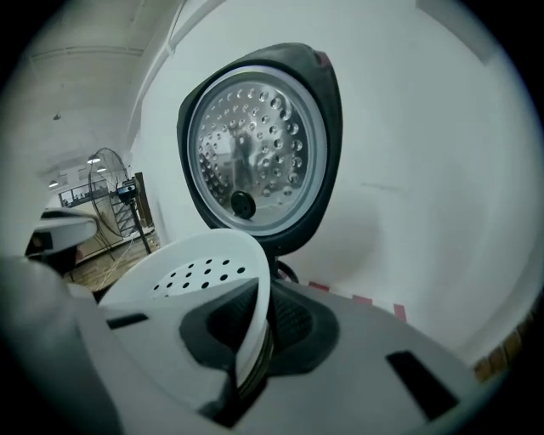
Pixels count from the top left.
<question>What is the Euclidean distance between the surface at 243,234 and the surface at 268,172, in centimetres? Leave out the unit.</question>
<answer>8.0</answer>
<question>Compute the depth of the surface at 359,196 in camera coordinates. Report lengths in centimetres. Leave out the unit.</question>
<answer>24.4</answer>
<question>Calculate the distance from the surface at 360,264 to the surface at 354,139. Report lengths in centimetres. Leave out the unit.</question>
<answer>30.0</answer>
